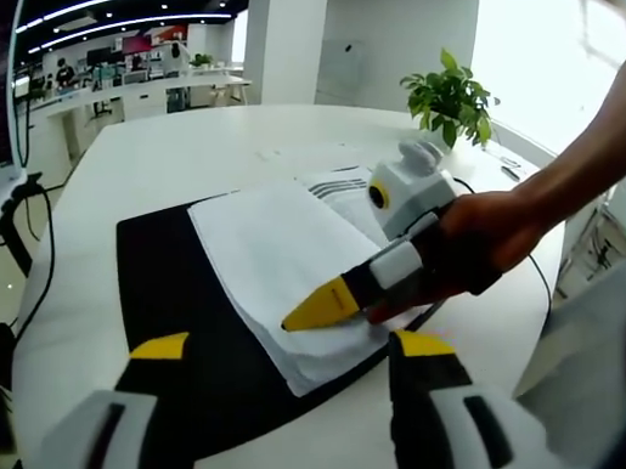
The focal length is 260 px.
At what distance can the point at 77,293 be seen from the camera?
187 millimetres

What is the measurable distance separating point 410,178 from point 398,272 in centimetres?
8.5

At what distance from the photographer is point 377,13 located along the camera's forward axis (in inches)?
86.01

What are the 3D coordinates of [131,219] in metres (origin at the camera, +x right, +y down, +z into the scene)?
(-0.260, -0.019, 0.302)

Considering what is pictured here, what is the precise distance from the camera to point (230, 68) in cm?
432.8

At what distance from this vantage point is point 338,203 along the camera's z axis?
0.393 meters

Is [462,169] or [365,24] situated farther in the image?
[365,24]

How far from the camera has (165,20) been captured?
4.001 metres

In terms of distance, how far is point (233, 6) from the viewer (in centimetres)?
438.4

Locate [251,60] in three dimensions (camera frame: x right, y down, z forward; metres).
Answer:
(-0.696, -2.051, 2.442)

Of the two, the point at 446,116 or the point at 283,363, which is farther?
the point at 446,116

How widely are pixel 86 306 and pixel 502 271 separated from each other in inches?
15.76

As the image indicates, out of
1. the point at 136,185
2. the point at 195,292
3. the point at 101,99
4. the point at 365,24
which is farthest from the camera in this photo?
the point at 365,24

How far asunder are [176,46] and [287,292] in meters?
4.762

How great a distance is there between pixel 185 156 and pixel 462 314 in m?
0.577

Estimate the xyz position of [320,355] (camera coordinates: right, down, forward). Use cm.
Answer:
(0.8, 10.4, 20.2)

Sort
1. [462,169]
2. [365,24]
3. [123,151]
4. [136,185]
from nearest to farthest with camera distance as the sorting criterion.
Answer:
1. [136,185]
2. [123,151]
3. [462,169]
4. [365,24]

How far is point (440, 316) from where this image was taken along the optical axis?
252mm

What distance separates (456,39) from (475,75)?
16.94 inches

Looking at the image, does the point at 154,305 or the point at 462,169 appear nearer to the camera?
the point at 154,305

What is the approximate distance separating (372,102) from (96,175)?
3.085 metres

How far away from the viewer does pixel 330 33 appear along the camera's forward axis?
280.9 centimetres

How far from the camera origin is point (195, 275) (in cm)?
25.1
